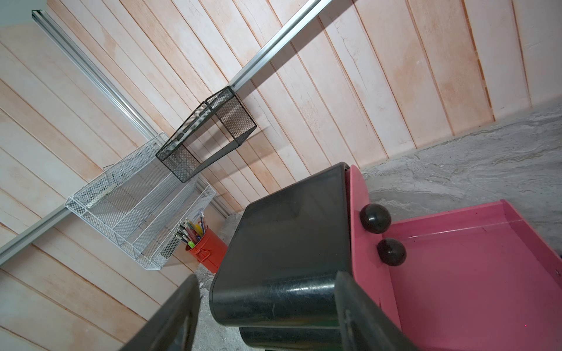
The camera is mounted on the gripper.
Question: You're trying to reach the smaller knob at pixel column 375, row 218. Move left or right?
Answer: Going by the photo, right.

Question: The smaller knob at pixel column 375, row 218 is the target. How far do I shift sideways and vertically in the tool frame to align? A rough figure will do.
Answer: Shift 4 in to the right and 2 in down.

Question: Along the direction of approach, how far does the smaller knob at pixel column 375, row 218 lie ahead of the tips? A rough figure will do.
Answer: 4 in or so.

